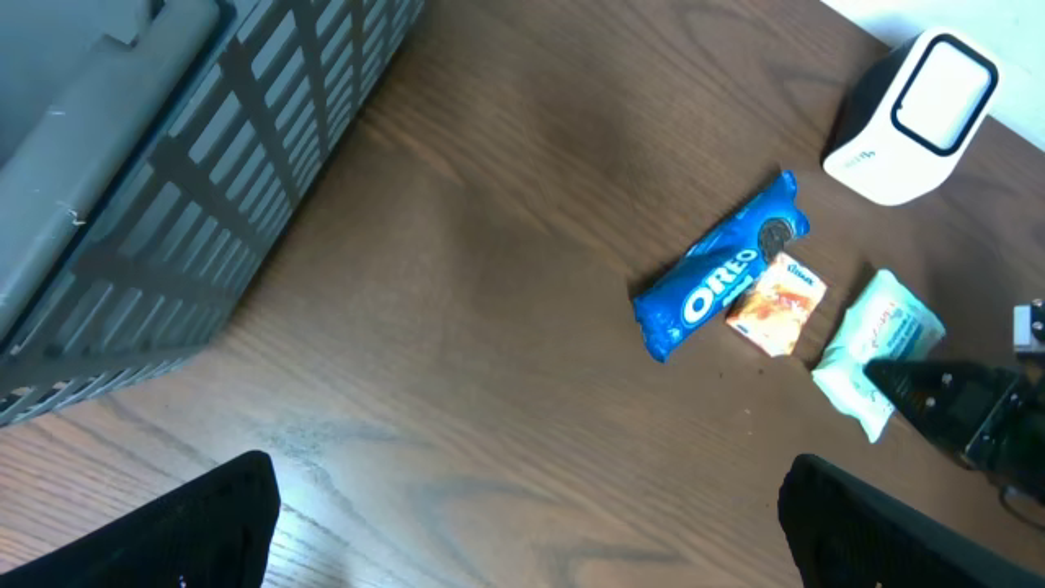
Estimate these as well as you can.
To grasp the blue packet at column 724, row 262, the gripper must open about 5.3 cm.
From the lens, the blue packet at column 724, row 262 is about 41.2 cm away.
